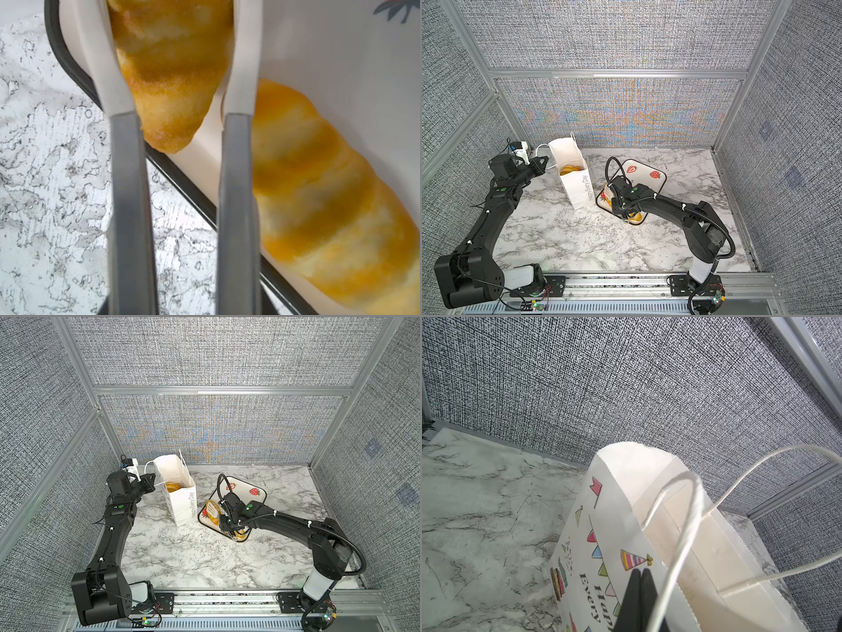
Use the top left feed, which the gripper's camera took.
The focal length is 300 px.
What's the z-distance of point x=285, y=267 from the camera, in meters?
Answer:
0.152m
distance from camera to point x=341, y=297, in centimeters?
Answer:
14.3cm
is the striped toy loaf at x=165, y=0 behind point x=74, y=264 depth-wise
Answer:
No
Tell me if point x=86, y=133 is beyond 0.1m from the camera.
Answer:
Yes
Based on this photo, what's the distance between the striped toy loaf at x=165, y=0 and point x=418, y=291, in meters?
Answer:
0.147m
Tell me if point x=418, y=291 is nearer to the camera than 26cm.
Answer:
Yes
